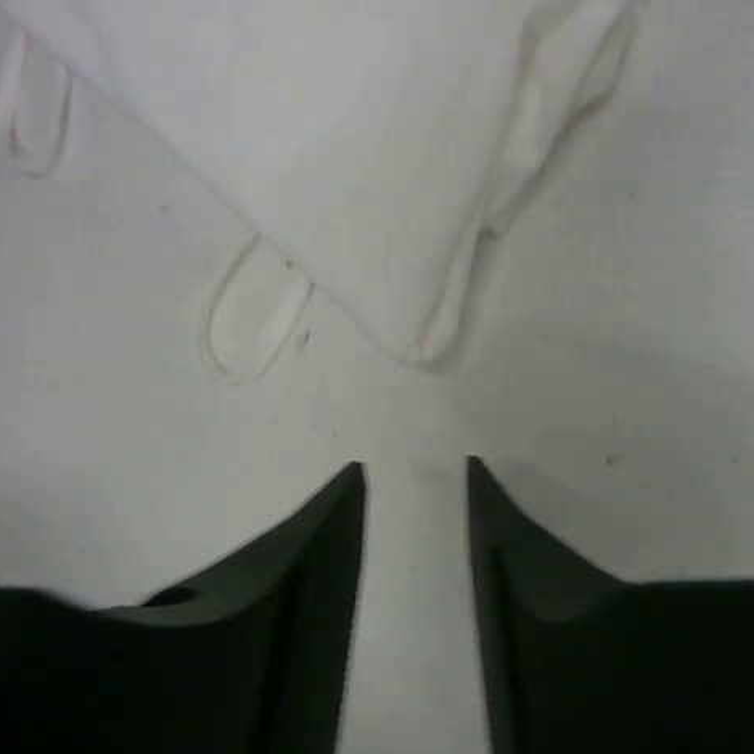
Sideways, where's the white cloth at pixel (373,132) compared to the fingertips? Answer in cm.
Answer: That's 1.3 cm left.
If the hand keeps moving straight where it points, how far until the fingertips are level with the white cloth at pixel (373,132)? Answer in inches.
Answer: 4.0 in more.
